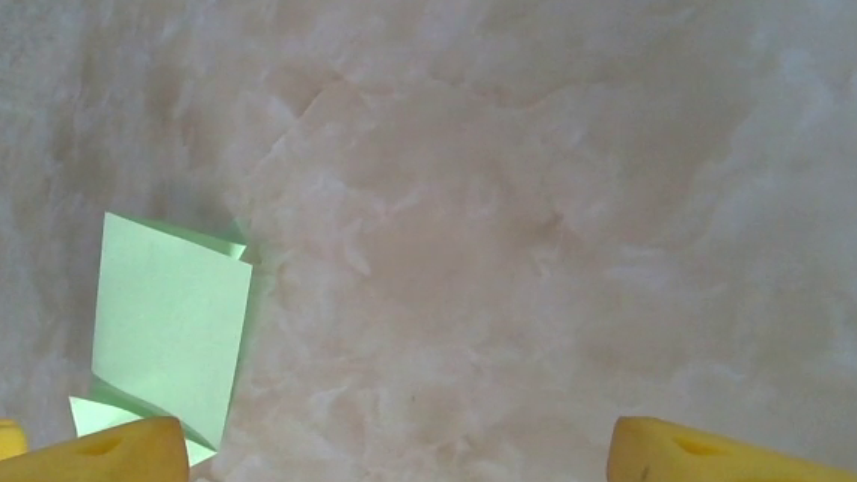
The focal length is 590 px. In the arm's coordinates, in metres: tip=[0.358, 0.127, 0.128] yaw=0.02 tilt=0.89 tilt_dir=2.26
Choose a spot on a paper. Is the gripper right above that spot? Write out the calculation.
Paper: at (174, 285)
Going straight down, the gripper lands at: (624, 396)
Error right in the image: about -0.211 m
Error up in the image: about 0.047 m
Image right, in the arm's axes = (cos(yaw), sin(yaw)) = (cos(0.02), sin(0.02)) = (1.000, 0.020)
Image up, in the arm's axes = (-sin(yaw), cos(yaw)) = (-0.020, 1.000)
Move = error right * image right + error up * image up = -0.211 * (1.000, 0.020) + 0.047 * (-0.020, 1.000) = (-0.212, 0.043) m
New position = tip + move = (0.358, 0.127) + (-0.212, 0.043) = (0.146, 0.170) m
Distance to move = sqrt((-0.212)^2 + 0.043^2) = 0.216 m
Lined up (within 0.02 m)? 0.216 >= 0.02, so no
